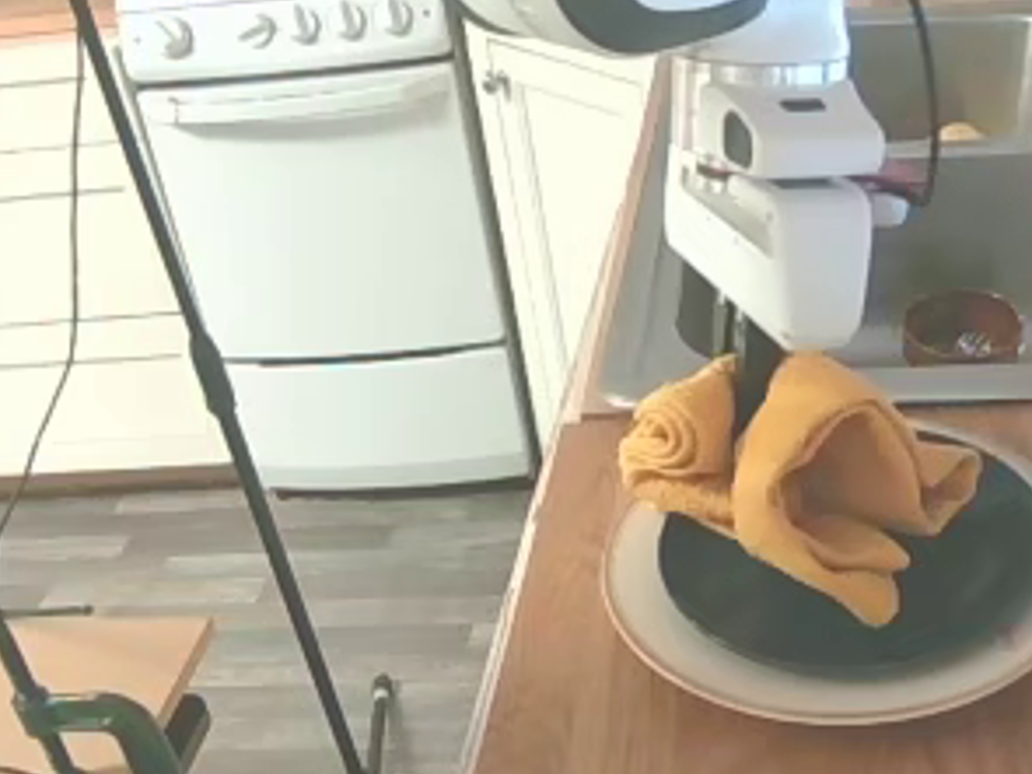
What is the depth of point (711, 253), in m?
0.735
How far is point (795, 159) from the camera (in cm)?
62.1
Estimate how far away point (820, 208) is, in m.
0.629
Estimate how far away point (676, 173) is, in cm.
78.2
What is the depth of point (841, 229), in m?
0.631
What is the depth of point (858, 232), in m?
0.634
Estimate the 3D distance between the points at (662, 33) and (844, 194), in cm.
11.2
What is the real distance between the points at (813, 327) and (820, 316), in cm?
0.6
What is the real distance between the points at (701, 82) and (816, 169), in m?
0.080
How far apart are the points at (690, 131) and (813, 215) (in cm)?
8.8
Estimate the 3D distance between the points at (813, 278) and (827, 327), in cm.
2.5
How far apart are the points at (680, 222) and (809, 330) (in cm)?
16.9
